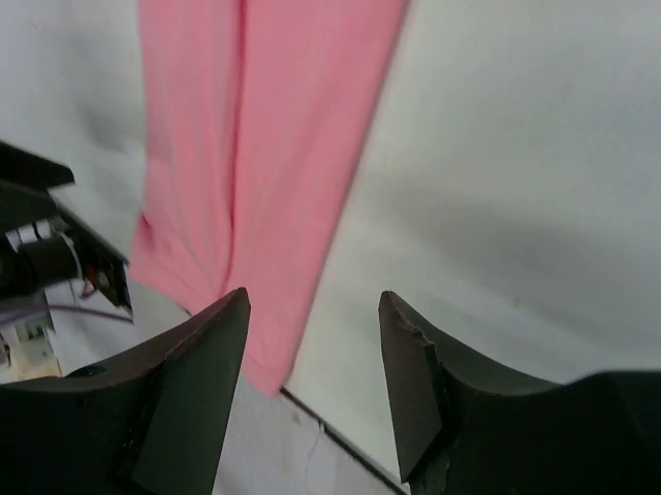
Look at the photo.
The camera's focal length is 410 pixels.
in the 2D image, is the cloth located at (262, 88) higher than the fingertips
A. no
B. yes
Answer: B
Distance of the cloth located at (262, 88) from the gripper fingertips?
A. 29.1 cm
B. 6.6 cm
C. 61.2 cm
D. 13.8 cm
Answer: D
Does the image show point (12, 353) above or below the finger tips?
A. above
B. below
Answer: B
